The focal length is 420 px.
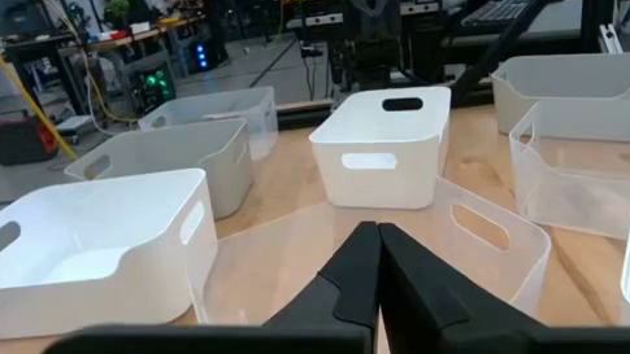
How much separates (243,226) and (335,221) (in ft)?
0.350

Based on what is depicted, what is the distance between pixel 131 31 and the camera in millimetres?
3909

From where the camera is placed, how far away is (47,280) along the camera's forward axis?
43.6cm

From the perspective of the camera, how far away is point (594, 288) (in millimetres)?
299

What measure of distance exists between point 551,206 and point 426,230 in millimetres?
114

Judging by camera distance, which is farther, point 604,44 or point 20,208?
point 604,44

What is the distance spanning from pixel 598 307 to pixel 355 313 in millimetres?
301

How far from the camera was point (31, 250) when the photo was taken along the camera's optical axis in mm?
435

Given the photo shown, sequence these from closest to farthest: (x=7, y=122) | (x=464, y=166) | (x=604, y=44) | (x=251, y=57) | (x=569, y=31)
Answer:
(x=464, y=166) < (x=604, y=44) < (x=569, y=31) < (x=7, y=122) < (x=251, y=57)

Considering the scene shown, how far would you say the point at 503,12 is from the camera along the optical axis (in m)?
1.039

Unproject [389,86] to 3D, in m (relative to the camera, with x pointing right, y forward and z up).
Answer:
(0.132, 0.738, 0.161)

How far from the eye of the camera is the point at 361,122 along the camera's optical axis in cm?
60.4

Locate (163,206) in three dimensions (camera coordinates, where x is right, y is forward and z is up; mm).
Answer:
(-157, 446, -31)

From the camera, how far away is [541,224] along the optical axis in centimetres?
38.1

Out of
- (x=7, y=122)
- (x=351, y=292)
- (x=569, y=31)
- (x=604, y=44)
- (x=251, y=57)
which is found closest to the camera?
(x=351, y=292)

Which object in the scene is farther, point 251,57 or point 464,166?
point 251,57

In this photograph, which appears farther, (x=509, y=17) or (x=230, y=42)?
(x=230, y=42)

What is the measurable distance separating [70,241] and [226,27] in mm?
4457

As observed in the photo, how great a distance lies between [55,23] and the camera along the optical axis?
12.727ft

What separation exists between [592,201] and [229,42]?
4647 mm

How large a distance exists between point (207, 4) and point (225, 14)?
0.675 ft

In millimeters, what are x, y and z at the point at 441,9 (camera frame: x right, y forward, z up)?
(168, 550, 224)

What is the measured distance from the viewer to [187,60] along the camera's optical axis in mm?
4457
